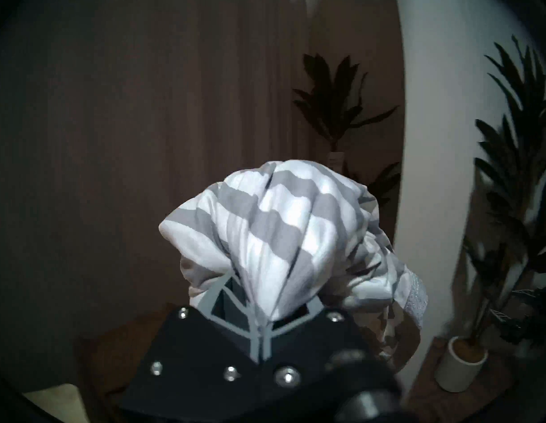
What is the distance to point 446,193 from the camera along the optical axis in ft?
1.985

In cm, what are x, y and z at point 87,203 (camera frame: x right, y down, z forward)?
(-61.5, -2.7, 63.4)

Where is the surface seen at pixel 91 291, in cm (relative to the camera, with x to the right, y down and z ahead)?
(-65.6, 29.3, 67.7)

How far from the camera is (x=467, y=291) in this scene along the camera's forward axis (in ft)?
3.432

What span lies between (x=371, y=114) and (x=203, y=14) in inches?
40.99

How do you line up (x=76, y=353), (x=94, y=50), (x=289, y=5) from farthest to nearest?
(x=289, y=5), (x=76, y=353), (x=94, y=50)

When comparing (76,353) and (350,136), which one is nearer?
(76,353)

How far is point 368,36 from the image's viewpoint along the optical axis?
1161 mm

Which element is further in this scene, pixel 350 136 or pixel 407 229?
pixel 350 136

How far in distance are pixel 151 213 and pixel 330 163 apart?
87.8cm

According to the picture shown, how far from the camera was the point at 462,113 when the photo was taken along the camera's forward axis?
529 millimetres

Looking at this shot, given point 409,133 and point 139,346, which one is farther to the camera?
point 139,346

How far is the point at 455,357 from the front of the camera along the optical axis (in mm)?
773

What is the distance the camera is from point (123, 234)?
742mm

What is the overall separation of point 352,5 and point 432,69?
1094mm

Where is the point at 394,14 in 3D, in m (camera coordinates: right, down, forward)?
(0.730, -1.159, 1.021)

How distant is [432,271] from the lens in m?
0.667

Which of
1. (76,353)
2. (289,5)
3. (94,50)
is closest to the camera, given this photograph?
(94,50)

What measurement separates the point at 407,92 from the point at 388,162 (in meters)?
0.695

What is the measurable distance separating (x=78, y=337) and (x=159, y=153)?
772 millimetres

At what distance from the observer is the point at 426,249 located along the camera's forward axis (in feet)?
2.197

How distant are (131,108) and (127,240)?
1.569ft

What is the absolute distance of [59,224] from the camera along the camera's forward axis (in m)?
0.573
